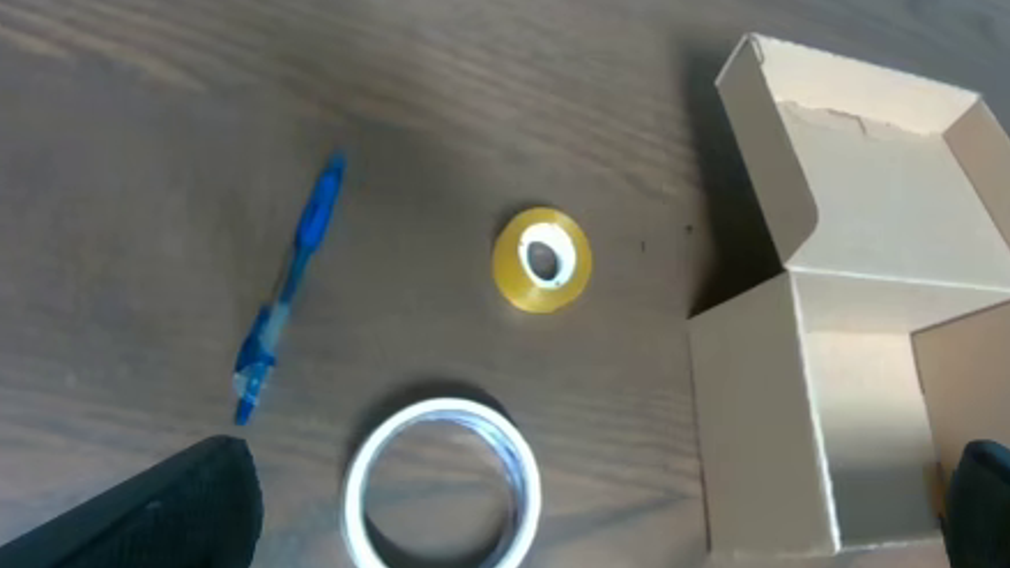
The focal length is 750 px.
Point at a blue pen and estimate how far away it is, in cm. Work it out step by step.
Location: (256, 355)
Endpoints: (237, 406), (338, 154)
Size in pixels = sqrt((338 - 237)**2 + (406 - 154)**2) = 271 px
Physical size ~ 13.5 cm
Distance from the camera = focal length * physical size / size in pixels = 750 * 13.5 / 271 = 37.4 cm
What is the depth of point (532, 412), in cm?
39.8
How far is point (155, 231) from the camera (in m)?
0.352
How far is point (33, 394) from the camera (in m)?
0.310
